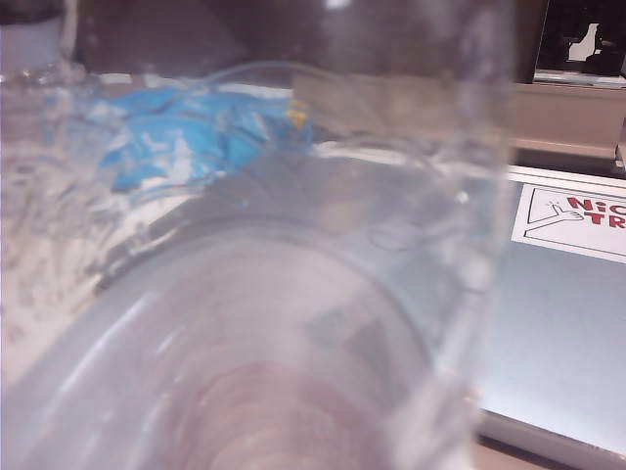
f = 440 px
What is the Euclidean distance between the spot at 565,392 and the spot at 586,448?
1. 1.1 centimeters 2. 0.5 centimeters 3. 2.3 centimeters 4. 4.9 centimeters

3

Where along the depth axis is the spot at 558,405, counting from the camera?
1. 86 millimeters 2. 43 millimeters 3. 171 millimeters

3

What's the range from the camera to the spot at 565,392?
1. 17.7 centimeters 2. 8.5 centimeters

1

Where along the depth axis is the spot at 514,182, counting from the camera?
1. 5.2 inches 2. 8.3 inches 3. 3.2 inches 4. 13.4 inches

4

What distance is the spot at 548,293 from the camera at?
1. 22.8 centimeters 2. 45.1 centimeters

1

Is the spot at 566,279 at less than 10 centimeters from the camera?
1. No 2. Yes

1

